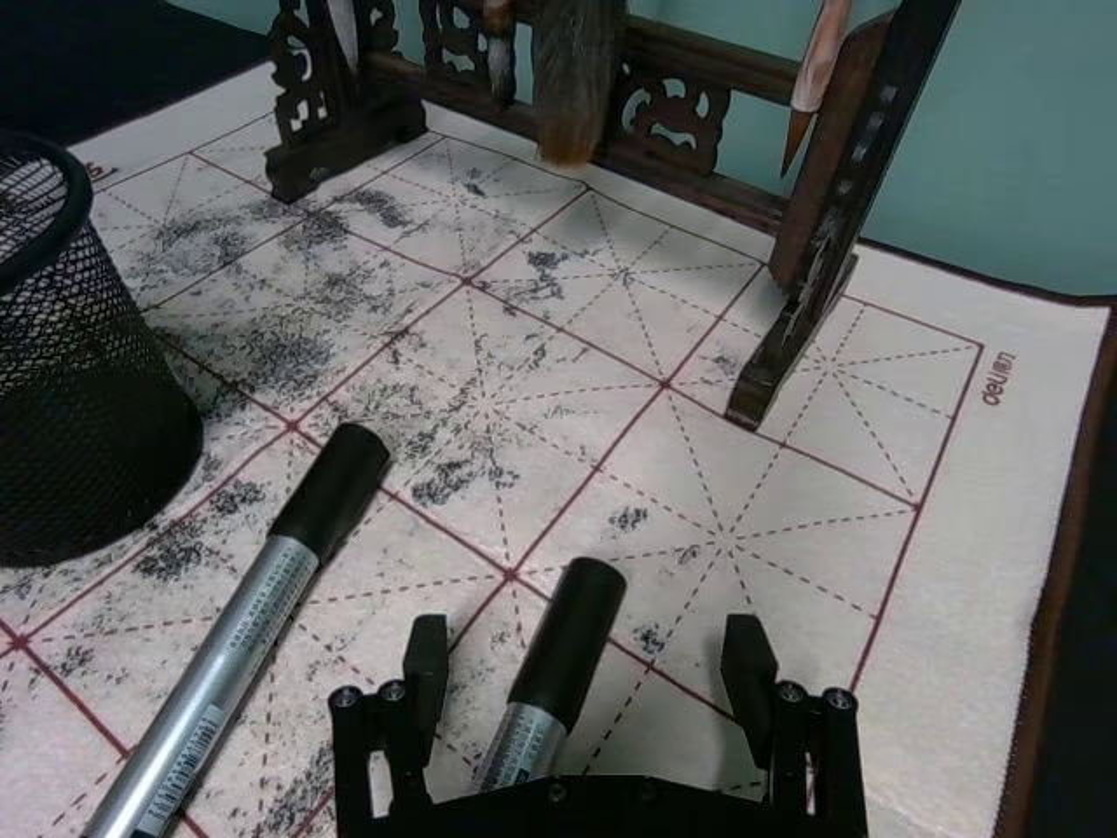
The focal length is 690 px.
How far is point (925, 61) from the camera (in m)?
0.191
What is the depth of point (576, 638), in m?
0.183
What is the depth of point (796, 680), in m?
0.192
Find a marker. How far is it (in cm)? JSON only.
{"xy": [332, 498], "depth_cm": 21.0}
